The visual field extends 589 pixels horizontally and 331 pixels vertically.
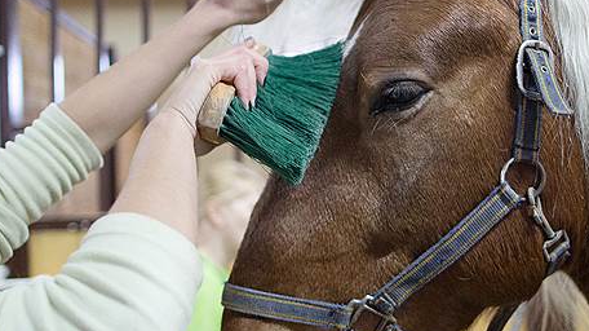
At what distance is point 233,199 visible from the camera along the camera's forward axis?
6.32 feet

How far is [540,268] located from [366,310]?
0.77ft

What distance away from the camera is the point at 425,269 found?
952mm

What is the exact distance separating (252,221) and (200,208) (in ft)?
3.25

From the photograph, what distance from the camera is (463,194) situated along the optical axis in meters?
0.94

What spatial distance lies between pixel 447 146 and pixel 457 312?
0.75ft

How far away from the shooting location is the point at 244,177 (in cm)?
202

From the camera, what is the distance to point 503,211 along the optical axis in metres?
0.93

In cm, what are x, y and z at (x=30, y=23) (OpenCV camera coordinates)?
(-192, -104, 560)

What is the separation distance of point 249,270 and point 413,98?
0.31m

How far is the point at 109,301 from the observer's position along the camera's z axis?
0.65m

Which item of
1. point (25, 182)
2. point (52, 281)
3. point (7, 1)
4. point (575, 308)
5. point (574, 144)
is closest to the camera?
point (52, 281)

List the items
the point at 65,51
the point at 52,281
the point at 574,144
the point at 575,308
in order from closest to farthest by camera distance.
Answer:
1. the point at 52,281
2. the point at 574,144
3. the point at 575,308
4. the point at 65,51

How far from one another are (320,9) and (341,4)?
42 millimetres

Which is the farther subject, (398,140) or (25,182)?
(25,182)

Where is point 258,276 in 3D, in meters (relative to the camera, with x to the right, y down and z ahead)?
(-0.05, 0.14, 0.99)

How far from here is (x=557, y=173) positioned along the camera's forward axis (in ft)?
3.07

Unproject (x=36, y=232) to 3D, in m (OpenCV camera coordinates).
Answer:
(-0.90, 0.23, 2.72)

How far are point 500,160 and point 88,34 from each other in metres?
4.86

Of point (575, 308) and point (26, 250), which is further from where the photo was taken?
point (26, 250)

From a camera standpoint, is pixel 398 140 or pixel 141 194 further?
pixel 398 140

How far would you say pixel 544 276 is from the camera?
982 mm

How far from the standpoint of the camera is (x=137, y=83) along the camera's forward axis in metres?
1.23
